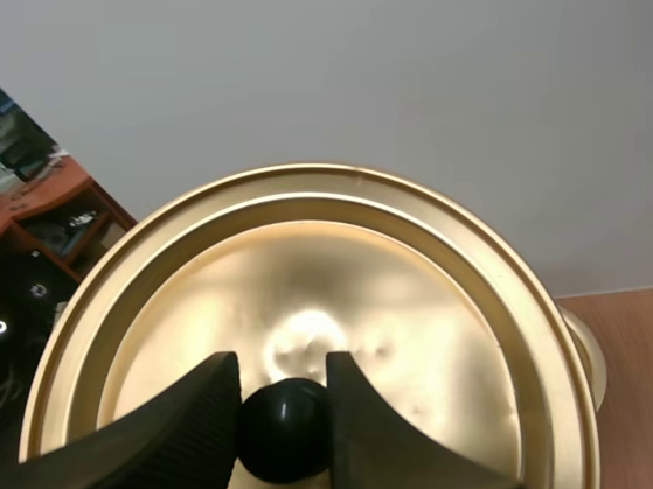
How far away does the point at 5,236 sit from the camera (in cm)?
189.4

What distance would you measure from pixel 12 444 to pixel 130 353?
2654 millimetres

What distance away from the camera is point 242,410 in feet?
0.403

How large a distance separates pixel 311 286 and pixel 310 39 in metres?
0.249

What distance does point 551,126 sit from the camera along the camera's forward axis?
0.358 metres

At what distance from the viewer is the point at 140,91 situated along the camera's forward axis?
15.99 inches

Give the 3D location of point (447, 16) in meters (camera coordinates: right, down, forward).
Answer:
(0.083, -0.157, 0.313)

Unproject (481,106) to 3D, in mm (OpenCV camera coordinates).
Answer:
(122, -108, 357)

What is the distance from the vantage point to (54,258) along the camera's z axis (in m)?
2.016

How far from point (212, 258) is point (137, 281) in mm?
27

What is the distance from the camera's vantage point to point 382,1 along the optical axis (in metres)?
0.313

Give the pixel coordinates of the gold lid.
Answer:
(306, 328)

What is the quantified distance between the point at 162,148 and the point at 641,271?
0.495 meters

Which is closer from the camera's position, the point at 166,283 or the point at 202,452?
the point at 202,452

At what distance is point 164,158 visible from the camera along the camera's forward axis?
0.461 m

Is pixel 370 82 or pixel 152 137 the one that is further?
pixel 152 137

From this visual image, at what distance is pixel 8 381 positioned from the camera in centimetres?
227.9
